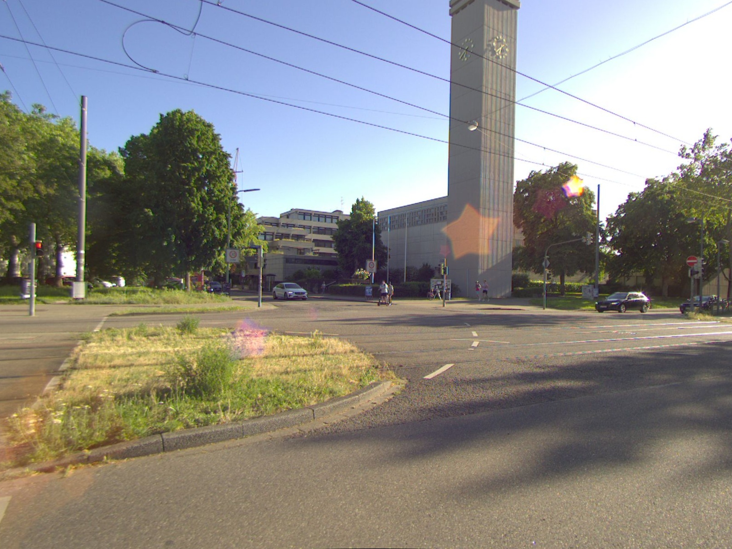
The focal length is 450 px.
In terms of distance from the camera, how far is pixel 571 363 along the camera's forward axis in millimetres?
7892

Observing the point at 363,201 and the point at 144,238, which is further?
the point at 363,201

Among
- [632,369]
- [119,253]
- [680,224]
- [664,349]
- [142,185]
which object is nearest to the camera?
[632,369]

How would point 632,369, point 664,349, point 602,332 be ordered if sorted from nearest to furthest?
point 632,369, point 664,349, point 602,332

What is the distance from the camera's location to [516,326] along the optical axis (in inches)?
553

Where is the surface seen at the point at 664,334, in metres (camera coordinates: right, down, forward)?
(8.61, 1.67, 12.69)

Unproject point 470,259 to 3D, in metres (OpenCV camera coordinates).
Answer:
(10.85, -1.52, 46.33)

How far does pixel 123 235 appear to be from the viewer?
139 feet

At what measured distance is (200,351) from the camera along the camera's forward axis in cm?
799

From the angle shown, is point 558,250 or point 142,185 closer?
point 142,185

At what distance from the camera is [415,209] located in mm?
77958

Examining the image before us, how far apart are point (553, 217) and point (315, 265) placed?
4015 cm

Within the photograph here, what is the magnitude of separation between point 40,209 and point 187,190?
11.5 m

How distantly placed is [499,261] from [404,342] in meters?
40.1

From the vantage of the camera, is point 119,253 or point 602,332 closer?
point 602,332

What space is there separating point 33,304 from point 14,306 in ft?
3.25

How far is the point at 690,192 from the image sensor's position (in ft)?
98.2

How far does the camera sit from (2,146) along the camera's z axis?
1068 inches

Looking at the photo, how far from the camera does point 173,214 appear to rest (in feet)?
127

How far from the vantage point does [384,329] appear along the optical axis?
12.3m

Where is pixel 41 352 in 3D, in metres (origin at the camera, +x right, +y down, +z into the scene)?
(-5.42, 1.25, 7.69)

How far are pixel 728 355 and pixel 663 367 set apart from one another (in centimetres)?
272

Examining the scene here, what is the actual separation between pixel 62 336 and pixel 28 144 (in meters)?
35.6
